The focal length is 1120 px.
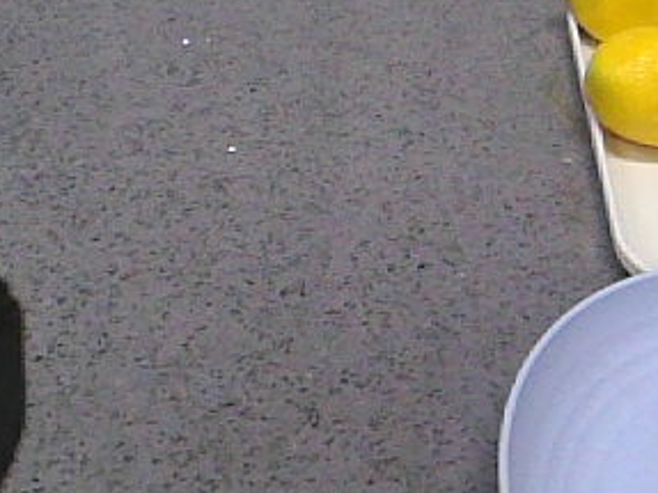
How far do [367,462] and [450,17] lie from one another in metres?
0.328

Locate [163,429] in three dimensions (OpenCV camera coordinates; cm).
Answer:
(-5.2, 5.8, 37.9)

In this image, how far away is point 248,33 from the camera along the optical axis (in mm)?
597

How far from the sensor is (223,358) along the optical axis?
0.405 metres

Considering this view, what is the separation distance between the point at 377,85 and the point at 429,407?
215 mm

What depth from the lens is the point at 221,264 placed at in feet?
1.458

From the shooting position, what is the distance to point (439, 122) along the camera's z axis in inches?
21.08

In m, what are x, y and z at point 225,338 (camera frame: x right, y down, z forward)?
(-0.036, 0.032, 0.413)

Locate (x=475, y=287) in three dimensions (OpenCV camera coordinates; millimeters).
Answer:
(57, 16, 442)

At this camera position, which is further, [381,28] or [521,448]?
[381,28]

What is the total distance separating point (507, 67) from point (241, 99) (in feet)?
0.472

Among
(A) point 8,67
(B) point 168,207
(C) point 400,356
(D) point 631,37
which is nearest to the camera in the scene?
(C) point 400,356

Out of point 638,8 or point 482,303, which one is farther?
point 638,8

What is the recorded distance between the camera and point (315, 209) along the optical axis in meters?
0.475

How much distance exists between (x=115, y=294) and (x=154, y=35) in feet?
0.680

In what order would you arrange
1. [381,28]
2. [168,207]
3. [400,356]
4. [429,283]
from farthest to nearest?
[381,28] > [168,207] > [429,283] > [400,356]

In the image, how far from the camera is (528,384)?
0.362 metres

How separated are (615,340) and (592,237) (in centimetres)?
8.4

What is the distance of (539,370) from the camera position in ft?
1.208

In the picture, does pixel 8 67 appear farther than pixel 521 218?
Yes

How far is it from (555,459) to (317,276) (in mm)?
123

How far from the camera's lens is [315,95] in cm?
55.1

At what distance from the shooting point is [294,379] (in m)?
0.400
